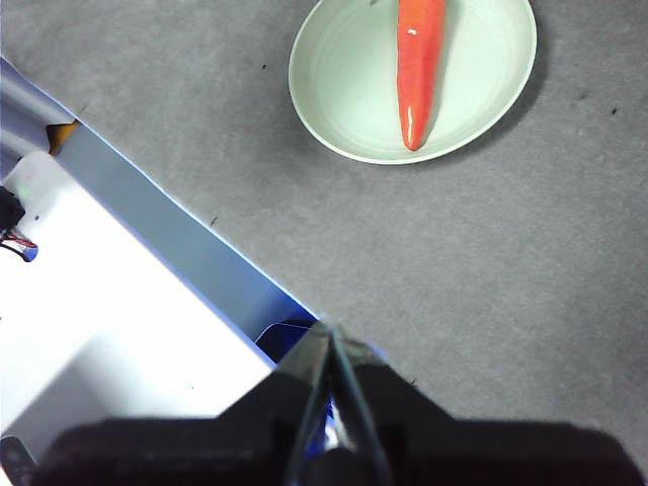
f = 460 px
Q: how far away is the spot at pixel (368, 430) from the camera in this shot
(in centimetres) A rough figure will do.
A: 8 cm
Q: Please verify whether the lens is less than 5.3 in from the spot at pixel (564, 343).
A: no
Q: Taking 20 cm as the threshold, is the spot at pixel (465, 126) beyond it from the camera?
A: yes
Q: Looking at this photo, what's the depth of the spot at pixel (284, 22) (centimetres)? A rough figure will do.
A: 45 cm
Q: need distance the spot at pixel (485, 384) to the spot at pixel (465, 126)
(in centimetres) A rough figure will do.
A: 19 cm
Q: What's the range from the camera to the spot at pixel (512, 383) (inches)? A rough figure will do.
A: 12 in
